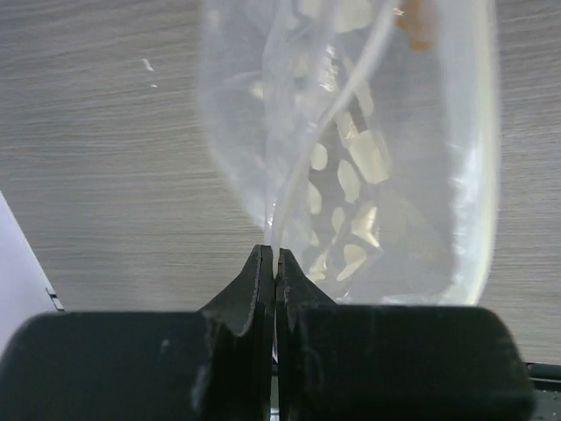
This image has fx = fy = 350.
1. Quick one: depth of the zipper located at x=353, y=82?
268 millimeters
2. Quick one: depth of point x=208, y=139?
319 millimeters
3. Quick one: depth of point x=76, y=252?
432 millimeters
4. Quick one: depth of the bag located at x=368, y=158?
294 millimeters
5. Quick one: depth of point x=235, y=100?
296 millimeters
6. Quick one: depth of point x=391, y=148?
287 millimeters
